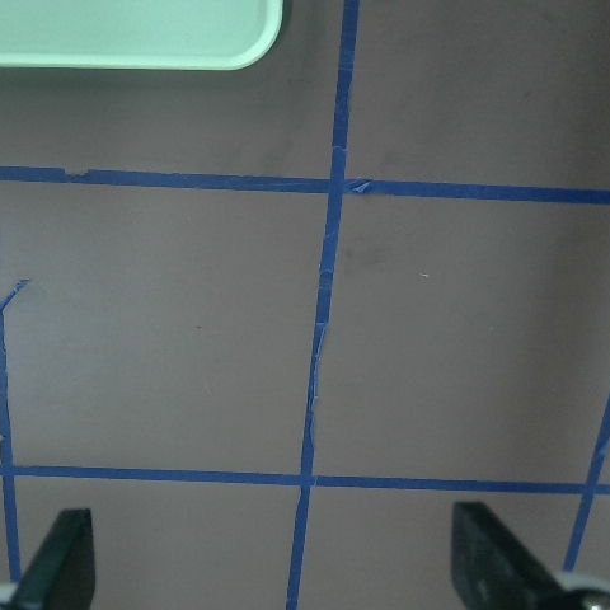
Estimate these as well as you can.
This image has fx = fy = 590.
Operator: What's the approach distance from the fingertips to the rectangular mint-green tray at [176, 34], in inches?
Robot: The fingertips would draw level with the rectangular mint-green tray at [176, 34] after a forward move of 9.4 in.
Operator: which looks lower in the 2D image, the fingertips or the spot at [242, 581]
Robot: The spot at [242, 581] is lower in the 2D image.
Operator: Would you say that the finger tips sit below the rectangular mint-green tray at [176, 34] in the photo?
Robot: Yes.
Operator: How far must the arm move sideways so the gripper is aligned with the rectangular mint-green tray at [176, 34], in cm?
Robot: The left-right offset of the rectangular mint-green tray at [176, 34] with respect to the end effector is 4.6 cm to the left.
